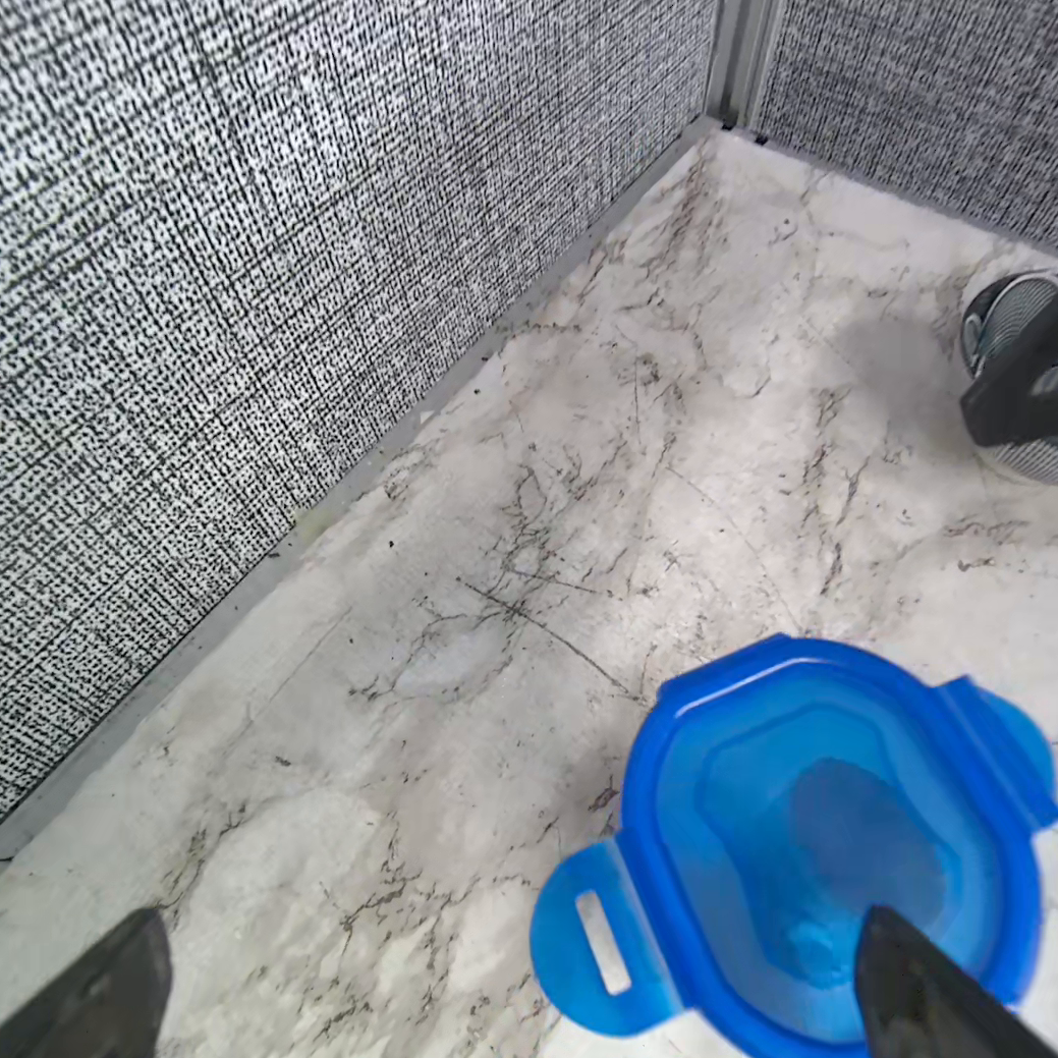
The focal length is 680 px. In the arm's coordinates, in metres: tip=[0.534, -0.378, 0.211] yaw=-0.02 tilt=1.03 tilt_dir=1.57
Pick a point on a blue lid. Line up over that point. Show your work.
Blue lid: pixel (830, 785)
Spot straight below the gripper: (514, 981)
Offset right in the picture: about 0.069 m
Offset up in the picture: about 0.030 m
Picture right, in the arm's axes = (cos(yaw), sin(yaw)) = (cos(-0.02), sin(-0.02)) = (1.000, -0.020)
Picture up, in the arm's axes = (-sin(yaw), cos(yaw)) = (0.020, 1.000)
Move = offset right * picture right + offset up * picture up = 0.069 * (1.000, -0.020) + 0.030 * (0.020, 1.000) = (0.070, 0.029) m
New position = tip + move = (0.534, -0.378) + (0.070, 0.029) = (0.604, -0.349) m
Distance to move = sqrt(0.070^2 + 0.029^2) = 0.076 m
Lined up before moving (within 0.02 m)? 0.076 >= 0.02, so no
